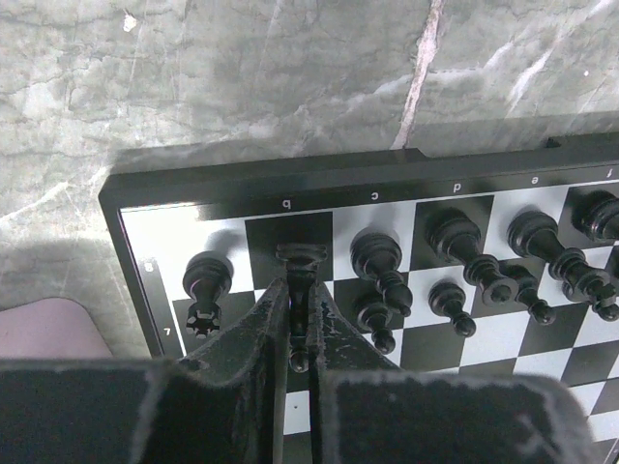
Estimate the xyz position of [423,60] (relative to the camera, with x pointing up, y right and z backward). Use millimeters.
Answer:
(60, 40, -146)

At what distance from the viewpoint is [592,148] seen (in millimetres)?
158

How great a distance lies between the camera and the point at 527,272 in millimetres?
179

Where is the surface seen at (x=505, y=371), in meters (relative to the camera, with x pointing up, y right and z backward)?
(-0.073, 0.102, -0.214)

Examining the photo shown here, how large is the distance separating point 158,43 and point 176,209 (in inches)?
2.07

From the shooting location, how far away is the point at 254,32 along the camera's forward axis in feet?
0.44

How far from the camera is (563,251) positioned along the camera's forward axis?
146mm

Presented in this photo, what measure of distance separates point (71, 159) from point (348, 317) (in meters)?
0.12

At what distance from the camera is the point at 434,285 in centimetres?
17.7

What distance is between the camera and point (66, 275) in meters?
0.17

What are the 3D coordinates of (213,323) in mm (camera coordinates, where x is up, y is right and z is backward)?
(-31, -32, -142)

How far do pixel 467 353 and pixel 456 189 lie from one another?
0.303 ft

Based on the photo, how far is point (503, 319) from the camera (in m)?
0.19

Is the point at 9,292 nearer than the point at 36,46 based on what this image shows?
No

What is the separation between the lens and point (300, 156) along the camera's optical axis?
6.20 inches

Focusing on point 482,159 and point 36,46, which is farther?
point 482,159

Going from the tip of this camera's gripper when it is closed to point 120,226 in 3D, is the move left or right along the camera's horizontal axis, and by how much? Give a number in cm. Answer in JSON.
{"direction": "left", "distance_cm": 6.2}

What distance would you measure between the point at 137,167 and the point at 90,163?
0.62 inches

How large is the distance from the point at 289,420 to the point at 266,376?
0.04 m

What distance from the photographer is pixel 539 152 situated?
6.10 inches

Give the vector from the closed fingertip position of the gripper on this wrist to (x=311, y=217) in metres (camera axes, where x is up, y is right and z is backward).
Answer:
(0.024, 0.004, -0.003)

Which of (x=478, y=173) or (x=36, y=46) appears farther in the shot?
(x=478, y=173)

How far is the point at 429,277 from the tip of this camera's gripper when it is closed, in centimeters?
5.9

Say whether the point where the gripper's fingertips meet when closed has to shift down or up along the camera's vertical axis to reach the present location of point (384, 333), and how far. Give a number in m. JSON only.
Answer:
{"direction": "down", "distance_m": 0.022}

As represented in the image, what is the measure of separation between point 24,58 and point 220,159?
0.07 metres
